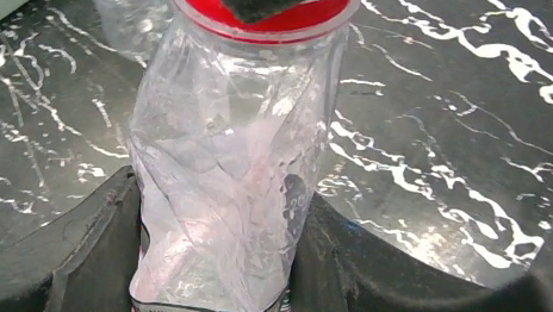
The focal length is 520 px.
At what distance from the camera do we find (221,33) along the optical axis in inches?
3.31

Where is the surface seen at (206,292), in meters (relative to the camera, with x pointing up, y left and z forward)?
(-0.030, 0.016, 0.115)

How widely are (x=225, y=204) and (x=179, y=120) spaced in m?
0.020

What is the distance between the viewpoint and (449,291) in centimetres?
7.2

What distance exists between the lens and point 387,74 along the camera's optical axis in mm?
425

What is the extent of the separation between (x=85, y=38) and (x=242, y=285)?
355mm

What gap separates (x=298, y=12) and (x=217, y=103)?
0.074 ft

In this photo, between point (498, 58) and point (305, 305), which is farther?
point (498, 58)

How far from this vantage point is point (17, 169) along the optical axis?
1.217 feet

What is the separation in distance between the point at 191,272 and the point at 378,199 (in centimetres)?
29.4

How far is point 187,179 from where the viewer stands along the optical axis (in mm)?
104

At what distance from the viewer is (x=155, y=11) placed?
359 mm

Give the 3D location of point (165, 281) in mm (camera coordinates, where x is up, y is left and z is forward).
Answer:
(-28, 25, 116)

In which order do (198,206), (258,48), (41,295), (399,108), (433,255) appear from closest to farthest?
1. (41,295)
2. (258,48)
3. (198,206)
4. (433,255)
5. (399,108)

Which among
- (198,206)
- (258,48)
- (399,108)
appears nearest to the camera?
(258,48)

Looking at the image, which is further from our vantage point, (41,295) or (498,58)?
(498,58)

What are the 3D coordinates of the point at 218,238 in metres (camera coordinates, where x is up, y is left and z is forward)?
(-0.017, 0.012, 0.109)

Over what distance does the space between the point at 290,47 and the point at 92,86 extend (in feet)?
1.139

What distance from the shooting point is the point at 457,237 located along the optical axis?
1.279ft

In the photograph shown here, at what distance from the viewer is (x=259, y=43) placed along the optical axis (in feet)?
0.277

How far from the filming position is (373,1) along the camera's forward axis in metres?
0.445

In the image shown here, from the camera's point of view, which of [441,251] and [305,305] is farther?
[441,251]

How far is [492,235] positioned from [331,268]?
34.2cm
